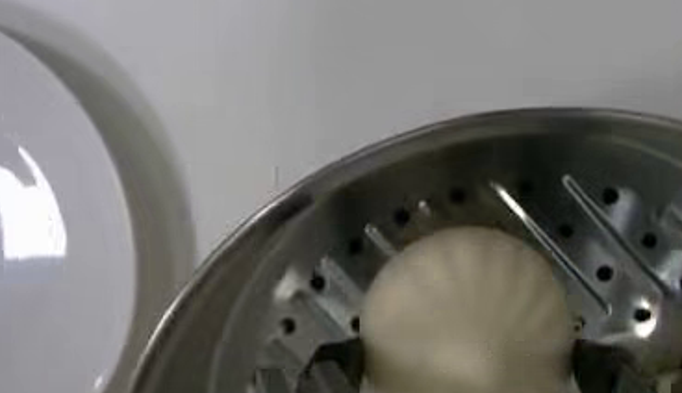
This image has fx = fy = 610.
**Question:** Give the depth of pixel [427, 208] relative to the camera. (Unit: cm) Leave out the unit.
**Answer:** 25.4

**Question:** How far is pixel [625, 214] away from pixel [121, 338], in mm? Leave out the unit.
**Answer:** 324

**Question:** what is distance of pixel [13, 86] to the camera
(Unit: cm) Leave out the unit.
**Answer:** 42.1

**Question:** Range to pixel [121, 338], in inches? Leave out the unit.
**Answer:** 16.4

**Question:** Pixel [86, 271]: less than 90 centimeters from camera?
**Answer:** Yes.

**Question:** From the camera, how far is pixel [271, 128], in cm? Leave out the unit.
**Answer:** 41.0

